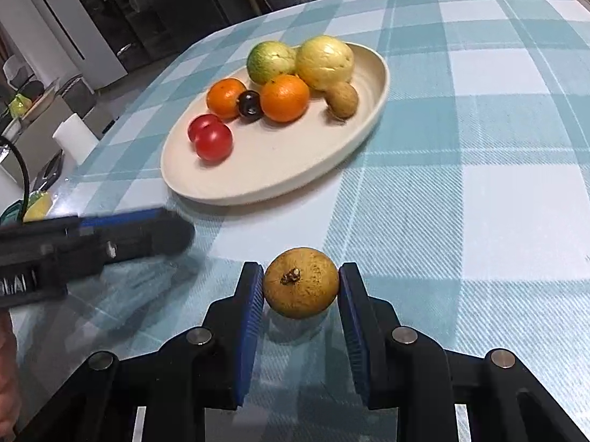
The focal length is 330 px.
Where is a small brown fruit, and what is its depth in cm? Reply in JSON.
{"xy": [342, 99], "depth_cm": 23.3}
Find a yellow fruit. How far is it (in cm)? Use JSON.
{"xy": [325, 63], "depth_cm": 25.0}
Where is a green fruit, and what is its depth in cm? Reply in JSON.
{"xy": [270, 61], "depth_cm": 28.4}
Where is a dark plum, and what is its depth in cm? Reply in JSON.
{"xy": [250, 103], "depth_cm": 28.0}
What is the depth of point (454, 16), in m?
0.31
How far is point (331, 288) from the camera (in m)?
0.12
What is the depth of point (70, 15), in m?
2.22
